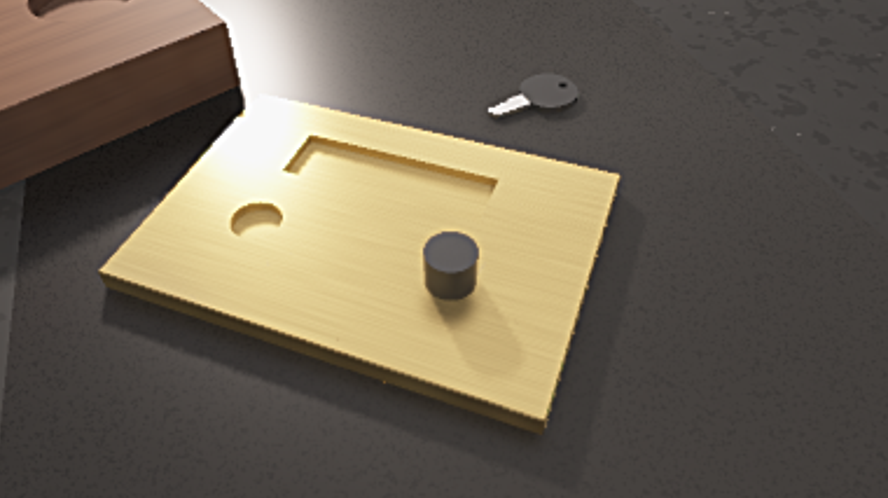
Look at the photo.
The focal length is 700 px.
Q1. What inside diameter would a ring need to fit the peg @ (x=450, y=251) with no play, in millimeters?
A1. 18

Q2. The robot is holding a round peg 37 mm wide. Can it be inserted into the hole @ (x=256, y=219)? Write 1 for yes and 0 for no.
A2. 0

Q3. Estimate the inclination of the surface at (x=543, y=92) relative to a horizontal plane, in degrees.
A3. 1

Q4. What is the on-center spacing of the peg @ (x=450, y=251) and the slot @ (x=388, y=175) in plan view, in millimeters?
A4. 58

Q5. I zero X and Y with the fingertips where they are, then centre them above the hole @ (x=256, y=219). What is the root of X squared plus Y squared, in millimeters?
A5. 145

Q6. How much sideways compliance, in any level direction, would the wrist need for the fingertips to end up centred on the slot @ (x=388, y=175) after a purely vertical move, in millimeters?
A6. 159

